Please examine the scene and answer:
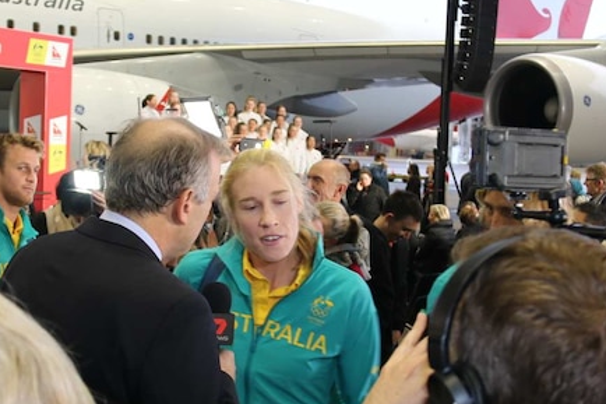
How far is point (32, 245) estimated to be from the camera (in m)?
1.91

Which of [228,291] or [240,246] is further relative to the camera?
[240,246]

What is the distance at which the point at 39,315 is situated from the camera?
172cm

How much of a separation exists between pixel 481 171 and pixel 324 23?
1302cm

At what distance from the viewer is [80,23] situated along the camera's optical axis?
41.0ft

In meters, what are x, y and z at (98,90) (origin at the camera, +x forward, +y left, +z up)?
(9.87, 2.35, 1.28)

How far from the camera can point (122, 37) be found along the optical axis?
42.3 feet

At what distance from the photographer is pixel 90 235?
183 centimetres

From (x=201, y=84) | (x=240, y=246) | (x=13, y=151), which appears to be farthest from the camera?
(x=201, y=84)

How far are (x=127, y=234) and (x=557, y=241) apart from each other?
1019 mm

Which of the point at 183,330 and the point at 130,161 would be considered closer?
the point at 183,330

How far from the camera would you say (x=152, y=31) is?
13.1 m

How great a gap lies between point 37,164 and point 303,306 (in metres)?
1.95

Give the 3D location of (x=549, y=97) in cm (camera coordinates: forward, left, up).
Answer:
(603, -167, 71)

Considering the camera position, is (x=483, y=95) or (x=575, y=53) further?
(x=575, y=53)

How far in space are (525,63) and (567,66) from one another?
1.03ft

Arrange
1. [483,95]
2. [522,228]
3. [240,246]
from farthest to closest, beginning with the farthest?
[483,95] > [240,246] > [522,228]

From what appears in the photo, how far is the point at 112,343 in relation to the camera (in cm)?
161

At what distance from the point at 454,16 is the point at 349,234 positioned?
2319mm

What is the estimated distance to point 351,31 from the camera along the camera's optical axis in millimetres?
15532

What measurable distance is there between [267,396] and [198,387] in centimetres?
64

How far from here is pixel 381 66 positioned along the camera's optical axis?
12.4 meters

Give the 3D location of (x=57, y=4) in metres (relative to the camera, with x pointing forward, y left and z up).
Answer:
(12.34, 3.52, 2.82)
